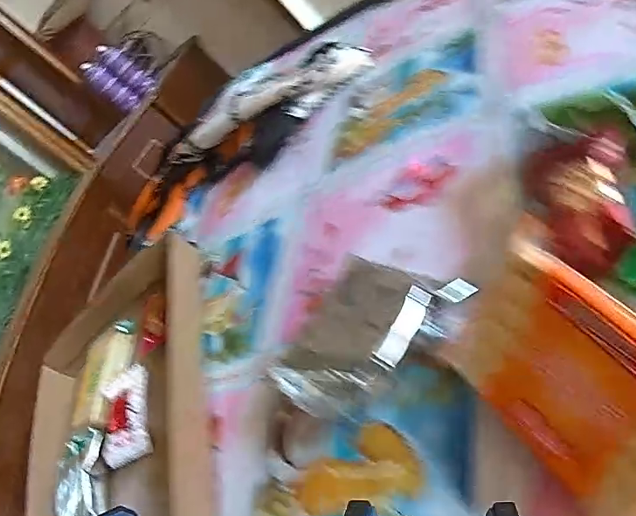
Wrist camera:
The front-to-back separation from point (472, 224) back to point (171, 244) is 0.14 meters.
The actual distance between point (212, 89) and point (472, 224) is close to 1.64 meters.
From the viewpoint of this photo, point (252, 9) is 1.64 meters away.
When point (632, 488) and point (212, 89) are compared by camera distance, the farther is point (212, 89).
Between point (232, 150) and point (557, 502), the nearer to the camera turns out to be point (557, 502).
